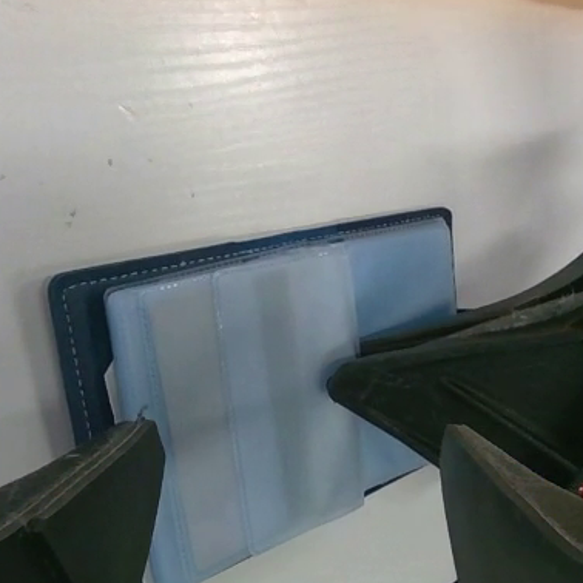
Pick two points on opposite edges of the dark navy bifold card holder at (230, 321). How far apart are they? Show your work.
Real span ≈ 10.0 cm
Edges: (246, 241), (299, 532)
Span in the image = √((299 − 246)² + (532 − 241)²) = 296 px
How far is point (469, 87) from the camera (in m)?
0.262
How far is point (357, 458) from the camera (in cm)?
24.6
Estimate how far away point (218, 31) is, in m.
0.191
